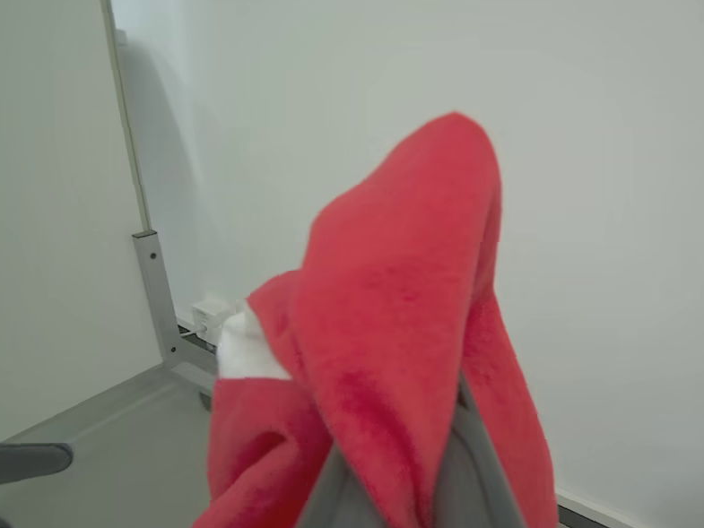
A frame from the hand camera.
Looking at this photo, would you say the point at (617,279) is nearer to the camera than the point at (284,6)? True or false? True.
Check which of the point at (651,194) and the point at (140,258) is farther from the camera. The point at (140,258).
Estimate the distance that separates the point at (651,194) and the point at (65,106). 82.3 cm.
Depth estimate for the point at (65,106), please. 73.0 cm.
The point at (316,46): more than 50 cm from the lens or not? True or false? True.
